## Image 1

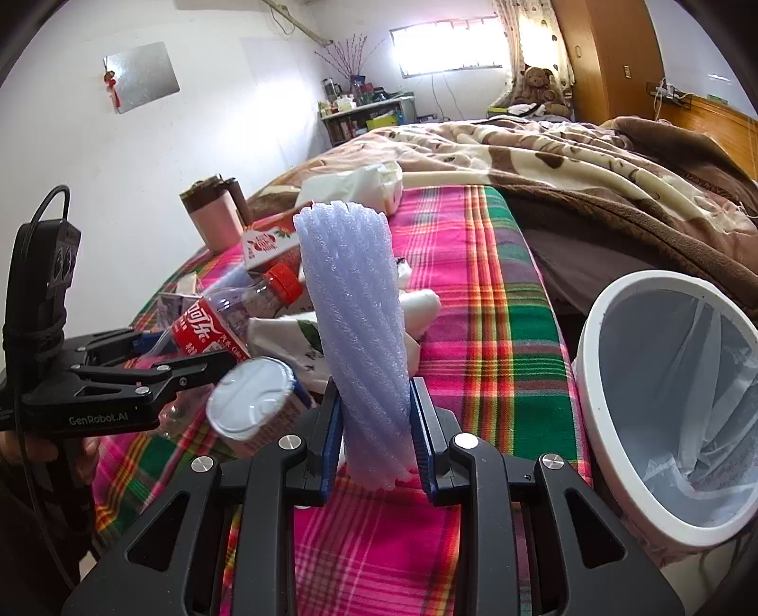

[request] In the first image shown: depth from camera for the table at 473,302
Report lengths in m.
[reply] 0.213 meters
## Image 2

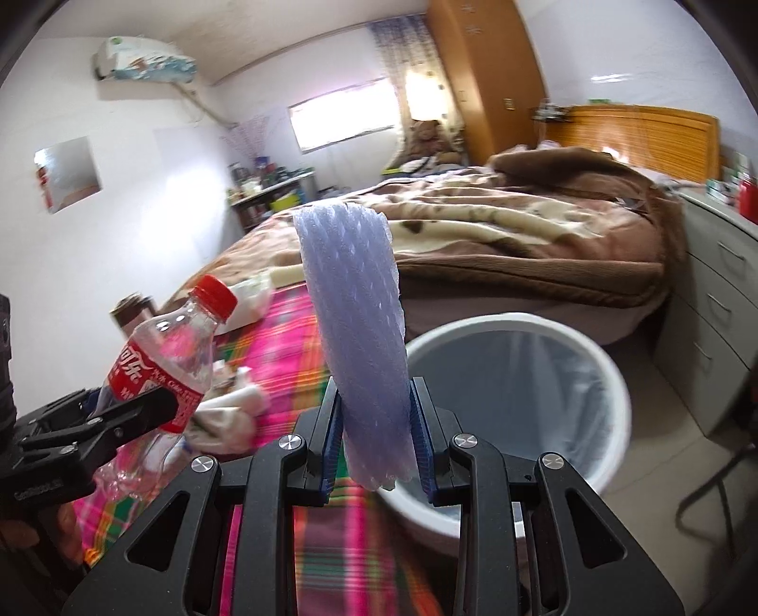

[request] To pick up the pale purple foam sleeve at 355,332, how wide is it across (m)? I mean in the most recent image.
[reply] 0.028 meters
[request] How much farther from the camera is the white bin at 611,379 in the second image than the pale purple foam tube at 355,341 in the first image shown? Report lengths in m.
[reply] 0.090 meters
